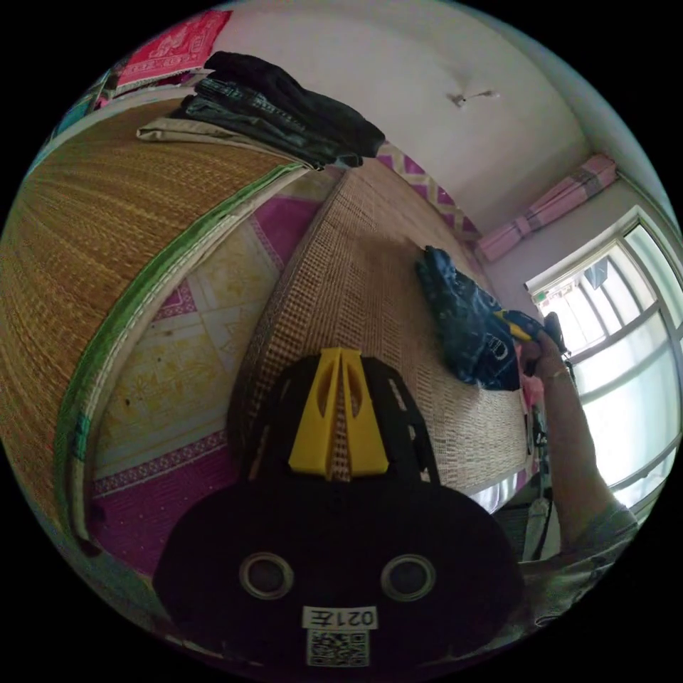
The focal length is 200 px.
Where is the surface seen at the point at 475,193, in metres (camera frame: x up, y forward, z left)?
(1.898, 1.699, -1.612)

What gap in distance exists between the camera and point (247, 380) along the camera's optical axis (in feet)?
0.62

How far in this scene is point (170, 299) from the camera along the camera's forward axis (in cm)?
18.4

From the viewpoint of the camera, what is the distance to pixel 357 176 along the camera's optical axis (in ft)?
2.25

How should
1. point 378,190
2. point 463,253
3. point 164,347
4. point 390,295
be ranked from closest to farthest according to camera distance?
point 164,347
point 390,295
point 378,190
point 463,253

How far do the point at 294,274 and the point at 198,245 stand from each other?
0.14 metres

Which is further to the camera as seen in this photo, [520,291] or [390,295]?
[520,291]

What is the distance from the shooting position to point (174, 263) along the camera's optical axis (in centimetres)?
17.4

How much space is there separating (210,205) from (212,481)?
0.37 m

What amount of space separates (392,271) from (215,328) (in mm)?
395

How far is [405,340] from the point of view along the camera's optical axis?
0.37m

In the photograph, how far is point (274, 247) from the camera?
30.4cm

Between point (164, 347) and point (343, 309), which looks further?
point (343, 309)

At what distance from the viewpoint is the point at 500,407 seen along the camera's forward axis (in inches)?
23.87

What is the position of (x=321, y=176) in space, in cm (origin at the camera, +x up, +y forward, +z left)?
(57.5, 52.5, 7.5)

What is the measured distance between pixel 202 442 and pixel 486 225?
3.22m

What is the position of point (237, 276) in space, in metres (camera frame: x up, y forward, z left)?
(0.100, 0.248, 0.150)

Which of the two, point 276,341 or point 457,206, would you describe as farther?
point 457,206

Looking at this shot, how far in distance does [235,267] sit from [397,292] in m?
0.33

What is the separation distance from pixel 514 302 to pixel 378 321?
2.29 meters

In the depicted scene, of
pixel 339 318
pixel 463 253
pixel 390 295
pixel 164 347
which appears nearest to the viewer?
pixel 164 347

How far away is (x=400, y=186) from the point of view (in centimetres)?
122.0

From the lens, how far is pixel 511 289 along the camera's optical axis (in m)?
1.75
